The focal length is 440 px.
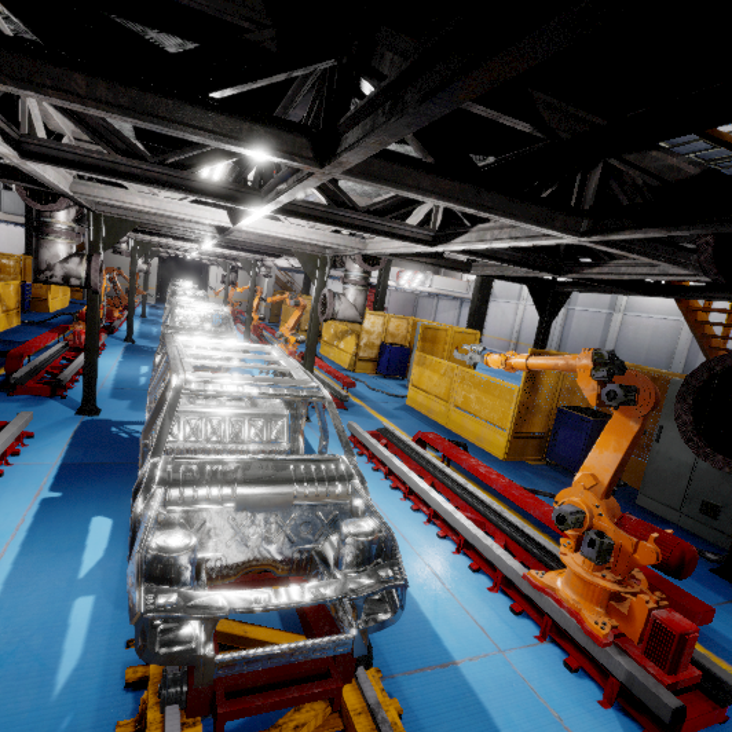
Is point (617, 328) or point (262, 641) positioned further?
point (617, 328)

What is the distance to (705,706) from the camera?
324 centimetres

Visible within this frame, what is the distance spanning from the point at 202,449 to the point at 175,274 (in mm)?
37085

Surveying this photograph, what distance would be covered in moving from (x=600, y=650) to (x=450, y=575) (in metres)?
1.52

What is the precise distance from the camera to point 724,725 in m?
3.37

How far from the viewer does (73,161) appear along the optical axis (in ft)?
11.9

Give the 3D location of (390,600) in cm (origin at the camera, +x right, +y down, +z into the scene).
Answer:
(16, 159, 296)

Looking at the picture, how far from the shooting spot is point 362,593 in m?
2.70

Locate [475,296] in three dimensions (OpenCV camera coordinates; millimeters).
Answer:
(3538, -2252, 14519)

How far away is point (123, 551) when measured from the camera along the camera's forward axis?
13.6 ft

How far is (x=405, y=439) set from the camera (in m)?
7.78

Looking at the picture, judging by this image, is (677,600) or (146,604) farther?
(677,600)

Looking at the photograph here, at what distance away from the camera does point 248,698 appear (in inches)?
97.0

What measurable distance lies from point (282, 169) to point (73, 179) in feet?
11.5

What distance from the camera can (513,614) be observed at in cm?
421

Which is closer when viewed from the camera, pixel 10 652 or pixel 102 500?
pixel 10 652

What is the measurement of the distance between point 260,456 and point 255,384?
0.72 m

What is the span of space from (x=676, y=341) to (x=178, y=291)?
24719 millimetres

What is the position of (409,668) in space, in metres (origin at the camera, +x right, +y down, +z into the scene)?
(0.33, 2.33, 3.38)

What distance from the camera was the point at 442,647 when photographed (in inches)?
144

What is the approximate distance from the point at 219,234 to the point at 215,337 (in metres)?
3.43

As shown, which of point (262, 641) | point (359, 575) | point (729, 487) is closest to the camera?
point (359, 575)

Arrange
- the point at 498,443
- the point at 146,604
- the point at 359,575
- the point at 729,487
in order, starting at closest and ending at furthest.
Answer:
the point at 146,604
the point at 359,575
the point at 729,487
the point at 498,443
